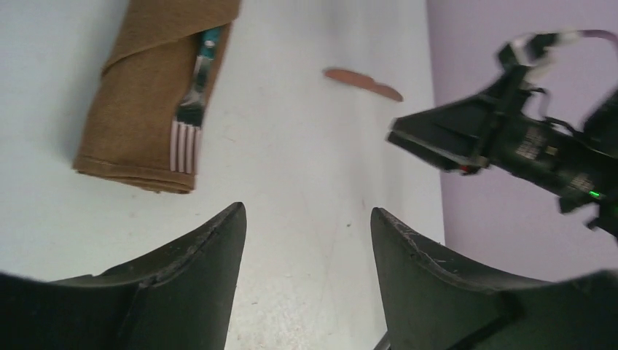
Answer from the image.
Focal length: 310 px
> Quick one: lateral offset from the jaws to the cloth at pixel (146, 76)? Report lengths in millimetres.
121 left
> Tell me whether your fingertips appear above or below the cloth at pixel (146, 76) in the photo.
below
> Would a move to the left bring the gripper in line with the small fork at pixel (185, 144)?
yes
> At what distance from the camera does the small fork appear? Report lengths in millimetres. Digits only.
260
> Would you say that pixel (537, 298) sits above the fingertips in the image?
no
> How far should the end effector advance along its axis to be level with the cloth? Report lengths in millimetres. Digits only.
125
